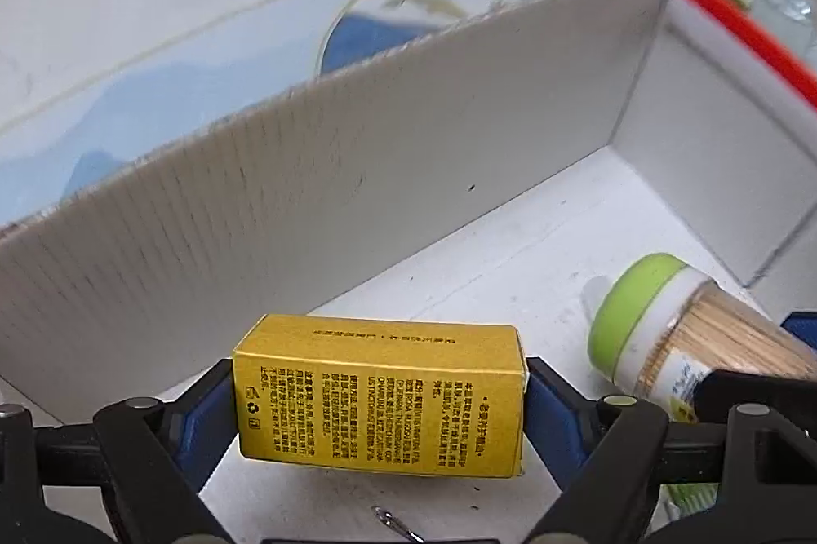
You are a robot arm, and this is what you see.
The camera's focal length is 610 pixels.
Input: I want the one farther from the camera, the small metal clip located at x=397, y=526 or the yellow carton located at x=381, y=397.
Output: small metal clip
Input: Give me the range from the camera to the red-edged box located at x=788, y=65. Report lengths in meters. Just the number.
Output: 0.180
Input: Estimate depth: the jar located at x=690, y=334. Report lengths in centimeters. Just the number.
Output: 15.2
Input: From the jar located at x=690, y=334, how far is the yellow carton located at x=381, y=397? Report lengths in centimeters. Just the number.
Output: 8.9
